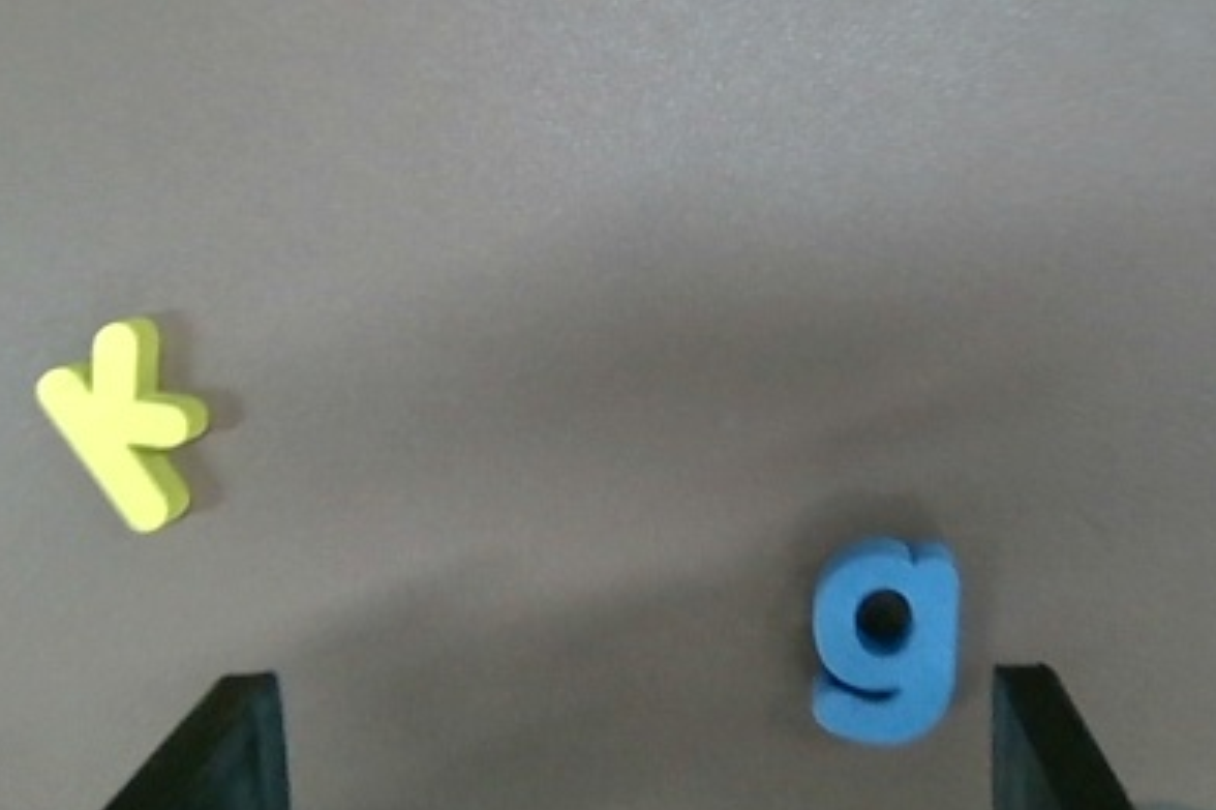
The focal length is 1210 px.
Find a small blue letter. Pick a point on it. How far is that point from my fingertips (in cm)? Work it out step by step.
Where the fingertips would meet: at (641, 687), depth ≈ 16.4 cm
Small blue letter: at (888, 594), depth ≈ 20.3 cm
Forward = object depth - fingertip depth = 20.3 - 16.4 = 3.9 cm
Right of the fingertips ≈ 3.9 cm
Down from the fingertips ≈ -0.1 cm
Straight-line distance = sqrt(forward^2 + right^2 + down^2) = sqrt(3.9^2 + 3.9^2 + (-0.1)^2) = 5.5 cm
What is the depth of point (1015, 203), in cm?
20.0
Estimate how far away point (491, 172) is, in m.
0.21
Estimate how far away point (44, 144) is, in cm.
21.3
